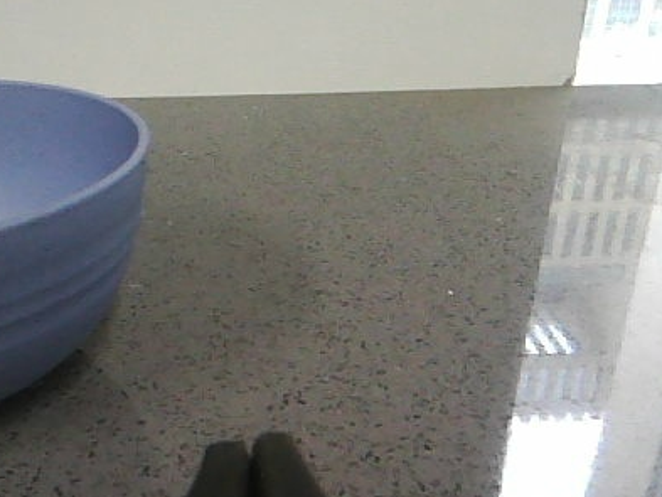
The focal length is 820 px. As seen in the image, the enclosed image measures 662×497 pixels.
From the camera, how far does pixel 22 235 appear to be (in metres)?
0.186

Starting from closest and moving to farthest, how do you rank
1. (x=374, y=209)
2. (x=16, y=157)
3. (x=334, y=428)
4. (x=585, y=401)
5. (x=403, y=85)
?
(x=334, y=428)
(x=585, y=401)
(x=16, y=157)
(x=374, y=209)
(x=403, y=85)

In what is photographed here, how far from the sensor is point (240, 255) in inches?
13.13

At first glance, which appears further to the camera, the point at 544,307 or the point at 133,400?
the point at 544,307

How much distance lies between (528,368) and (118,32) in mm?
380

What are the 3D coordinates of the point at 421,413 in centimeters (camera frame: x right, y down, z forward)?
(2.7, 4.9, 24.6)

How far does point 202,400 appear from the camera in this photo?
9.63 inches

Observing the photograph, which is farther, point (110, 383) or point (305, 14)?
point (305, 14)

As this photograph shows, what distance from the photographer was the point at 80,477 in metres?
0.212

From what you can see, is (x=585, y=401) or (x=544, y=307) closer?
(x=585, y=401)

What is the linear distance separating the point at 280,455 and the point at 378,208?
290mm

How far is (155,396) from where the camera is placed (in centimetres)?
24.5

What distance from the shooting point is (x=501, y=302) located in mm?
312

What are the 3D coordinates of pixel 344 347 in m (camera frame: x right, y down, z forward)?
(0.004, 0.033, 0.276)

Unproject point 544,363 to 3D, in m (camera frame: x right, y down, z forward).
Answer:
(0.069, 0.037, 0.276)

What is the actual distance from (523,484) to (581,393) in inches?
2.03

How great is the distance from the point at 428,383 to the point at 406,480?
4.7 centimetres

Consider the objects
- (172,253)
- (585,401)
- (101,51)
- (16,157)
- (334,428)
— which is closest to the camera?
(334,428)

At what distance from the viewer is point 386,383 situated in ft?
0.851

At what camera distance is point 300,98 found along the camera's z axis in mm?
549

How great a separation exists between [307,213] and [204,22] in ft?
0.750

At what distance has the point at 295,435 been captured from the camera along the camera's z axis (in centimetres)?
23.3

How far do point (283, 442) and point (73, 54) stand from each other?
48.1 centimetres
